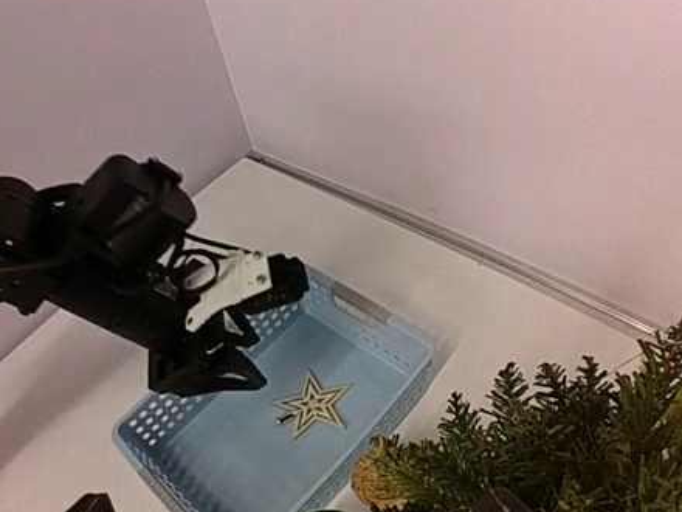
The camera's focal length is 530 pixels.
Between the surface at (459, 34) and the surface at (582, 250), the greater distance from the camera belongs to the surface at (582, 250).
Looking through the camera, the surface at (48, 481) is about 549 millimeters away.
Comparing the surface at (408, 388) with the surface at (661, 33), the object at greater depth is the surface at (408, 388).
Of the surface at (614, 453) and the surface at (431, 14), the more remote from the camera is the surface at (431, 14).
